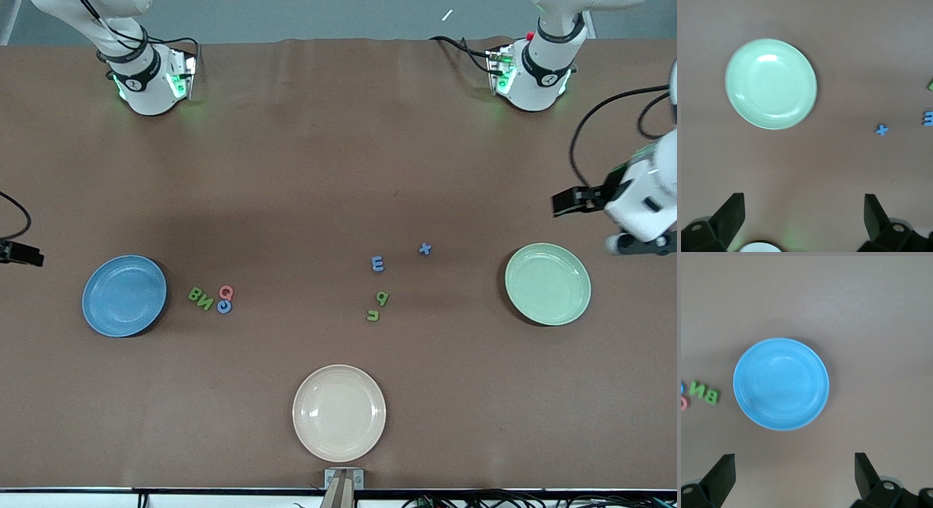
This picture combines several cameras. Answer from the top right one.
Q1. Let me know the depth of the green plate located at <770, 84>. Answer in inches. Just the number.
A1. 18.8

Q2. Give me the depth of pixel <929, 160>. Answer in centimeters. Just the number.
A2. 54.6

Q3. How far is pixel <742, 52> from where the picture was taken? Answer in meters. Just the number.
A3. 0.440

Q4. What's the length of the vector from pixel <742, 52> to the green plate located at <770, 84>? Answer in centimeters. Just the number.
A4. 8.9

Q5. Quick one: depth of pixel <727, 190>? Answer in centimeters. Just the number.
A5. 59.0

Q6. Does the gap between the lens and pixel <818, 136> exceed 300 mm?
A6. Yes

